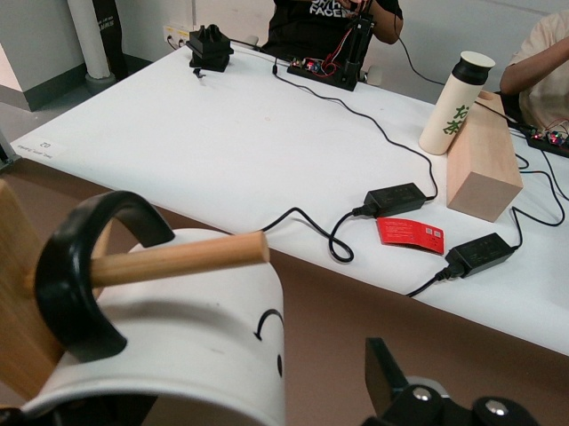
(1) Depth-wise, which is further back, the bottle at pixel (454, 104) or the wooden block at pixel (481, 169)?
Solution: the bottle
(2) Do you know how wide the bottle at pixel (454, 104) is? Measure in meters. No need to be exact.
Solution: 0.07 m
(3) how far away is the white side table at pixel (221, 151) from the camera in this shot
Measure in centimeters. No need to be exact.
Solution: 67 cm
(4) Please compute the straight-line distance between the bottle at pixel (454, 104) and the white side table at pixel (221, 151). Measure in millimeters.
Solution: 484 mm
